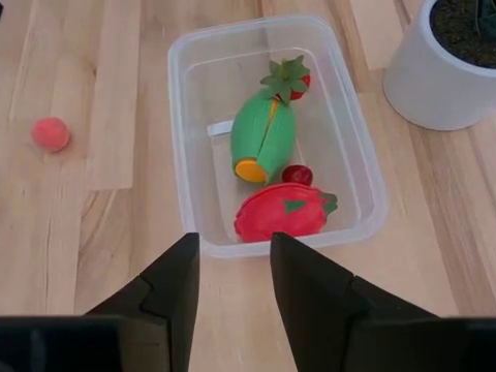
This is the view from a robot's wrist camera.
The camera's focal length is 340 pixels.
Prompt: How deep is the small strawberry @ column 287, row 82 relative to the fingertips, in the gripper's pointing direction, in meters?
Response: 0.182

Prompt: Follow the gripper's pointing line: does it get within 0.046 metres of the small strawberry @ column 287, row 82? (Y/N)
Response: N.

